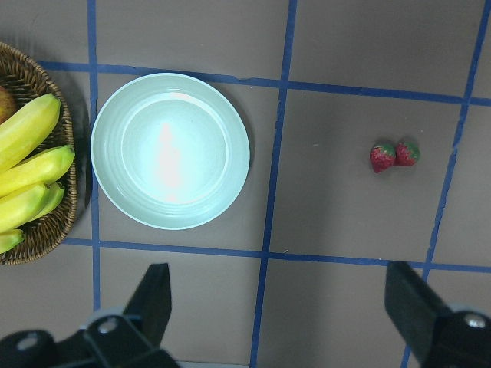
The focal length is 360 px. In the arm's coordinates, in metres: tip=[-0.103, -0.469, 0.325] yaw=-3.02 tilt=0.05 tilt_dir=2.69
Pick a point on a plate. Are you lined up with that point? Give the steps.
Plate: at (169, 142)
Where the gripper would land: (255, 155)
Offset right in the image ≈ -0.110 m
Offset up in the image ≈ 0.022 m
Image right, in the arm's axes = (cos(yaw), sin(yaw)) = (cos(-3.02), sin(-3.02)) = (-0.993, -0.121)
Image up, in the arm's axes = (-sin(yaw), cos(yaw)) = (0.121, -0.993)
Move = offset right * image right + offset up * image up = -0.110 * (-0.993, -0.121) + 0.022 * (0.121, -0.993) = (0.112, -0.009) m
Goal = tip + move = (-0.103, -0.469) + (0.112, -0.009) = (0.009, -0.478) m
Length of the move = sqrt(0.112^2 + (-0.009)^2) = 0.112 m
Lined up (within 0.02 m)? 0.112 >= 0.02, so no
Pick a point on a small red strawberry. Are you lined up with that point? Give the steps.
Small red strawberry: at (382, 153)
Where the gripper would land: (255, 155)
Offset right in the image ≈ 0.160 m
Offset up in the image ≈ 0.003 m
Image right, in the arm's axes = (cos(yaw), sin(yaw)) = (cos(-3.02), sin(-3.02)) = (-0.993, -0.121)
Image up, in the arm's axes = (-sin(yaw), cos(yaw)) = (0.121, -0.993)
Move = offset right * image right + offset up * image up = 0.160 * (-0.993, -0.121) + 0.003 * (0.121, -0.993) = (-0.159, -0.022) m
Goal = tip + move = (-0.103, -0.469) + (-0.159, -0.022) = (-0.262, -0.491) m
Length of the move = sqrt((-0.159)^2 + (-0.022)^2) = 0.161 m
Lined up (within 0.02 m)? 0.161 >= 0.02, so no
